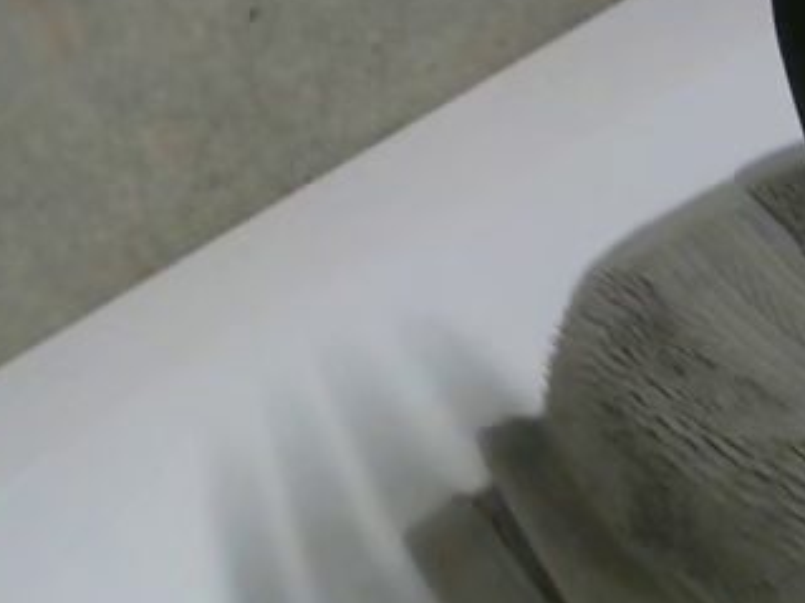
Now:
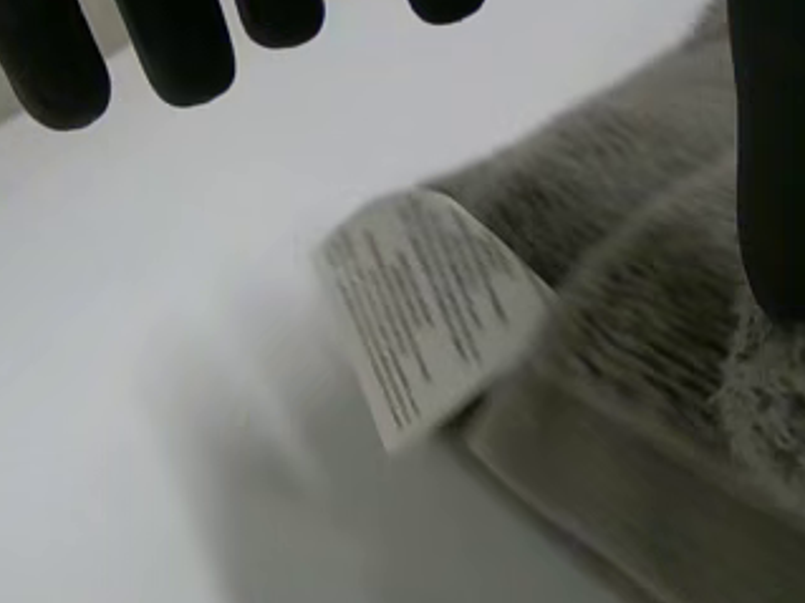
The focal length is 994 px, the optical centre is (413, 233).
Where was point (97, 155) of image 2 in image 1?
[514, 183]
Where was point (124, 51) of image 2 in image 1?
[479, 87]
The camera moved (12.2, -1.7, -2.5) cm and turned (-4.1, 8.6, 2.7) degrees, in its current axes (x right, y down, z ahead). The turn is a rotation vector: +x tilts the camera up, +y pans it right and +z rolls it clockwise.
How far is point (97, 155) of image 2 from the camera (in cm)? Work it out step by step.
In image 1: (514, 183)
Lens distortion: small
Without the rotation = (514, 183) rotated by (4.1, -8.6, -2.7) degrees = (360, 110)
Disparity in x = 360 - 97 = 263 px
Pixels from centre = 360 - 413 = -53 px
Depth = (focal length × move right - pixels from centre × move ahead) / disparity = (994 × 12.2 - (-53) × (-2.5)) / 263 = (12126.8 - 132.5) / 263 = 11994.3 / 263 = 45.6 cm
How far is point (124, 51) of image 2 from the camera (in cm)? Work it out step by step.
In image 1: (479, 87)
Lens distortion: small
Without the rotation = (479, 87) rotated by (4.1, -8.6, -2.7) degrees = (321, 14)
Disparity in x = 321 - 124 = 197 px
Pixels from centre = 321 - 413 = -92 px
Depth = (focal length × move right - pixels from centre × move ahead) / disparity = (994 × 12.2 - (-92) × (-2.5)) / 197 = (12126.8 - 230) / 197 = 11896.8 / 197 = 60.4 cm
